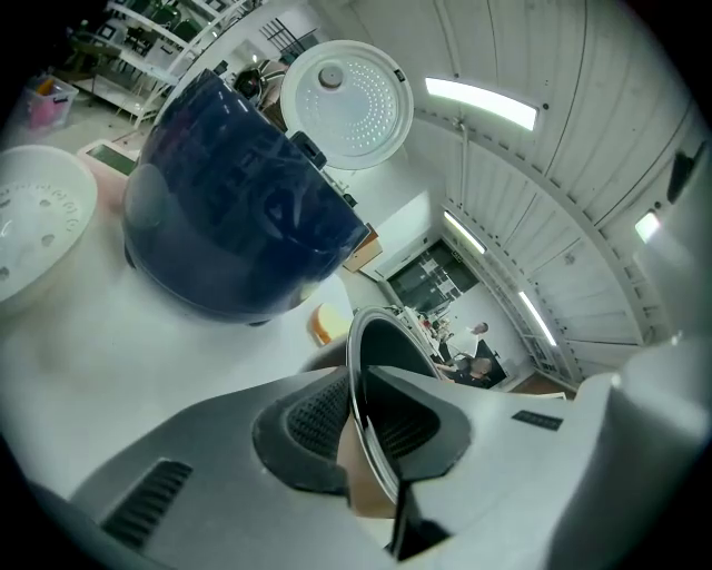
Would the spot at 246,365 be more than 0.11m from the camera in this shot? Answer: Yes
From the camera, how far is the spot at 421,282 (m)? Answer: 4.687m.
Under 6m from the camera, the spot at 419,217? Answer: Yes
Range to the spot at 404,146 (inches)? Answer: Maybe 115.3in.
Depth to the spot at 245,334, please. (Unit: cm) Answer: It's about 23.0cm away.
